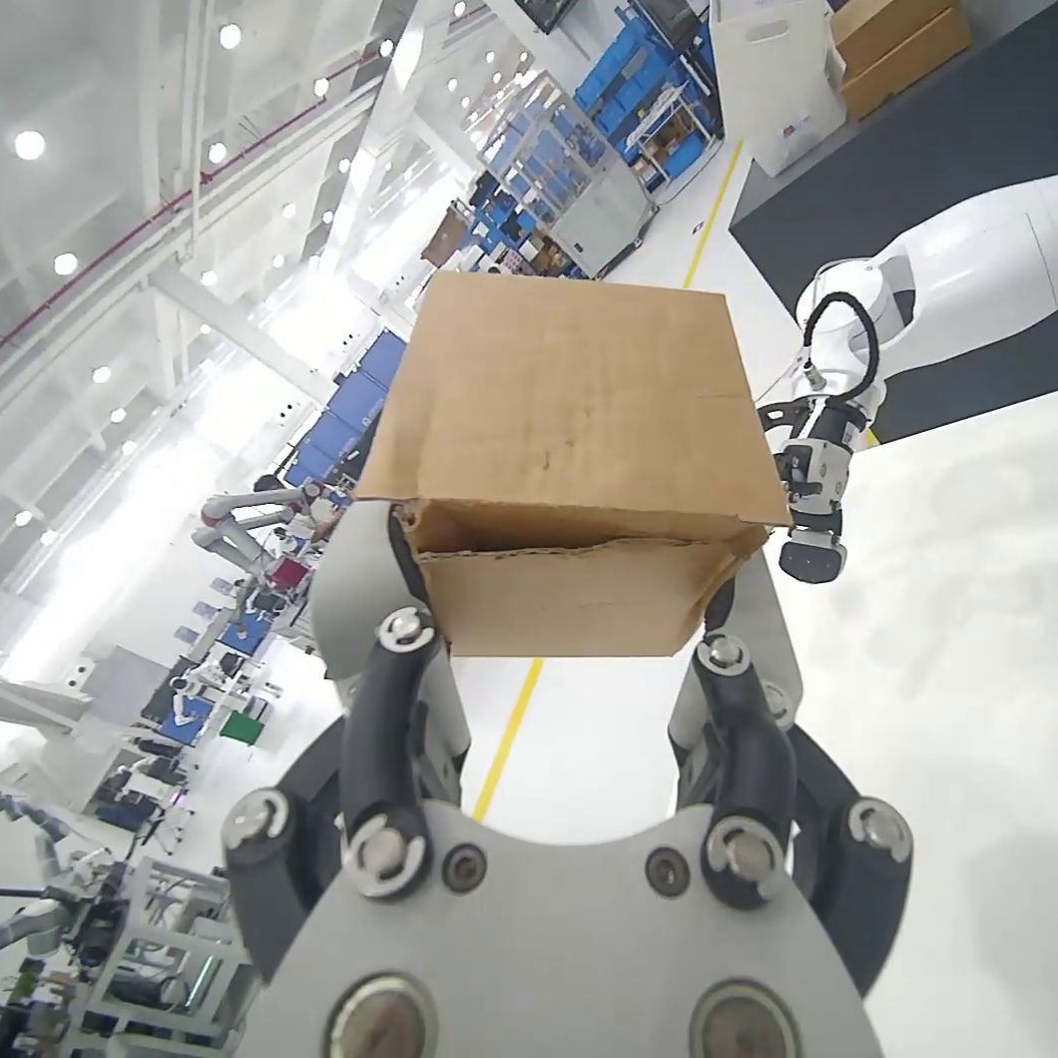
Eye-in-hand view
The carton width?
7.9 centimetres
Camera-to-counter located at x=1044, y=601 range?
44.7 centimetres
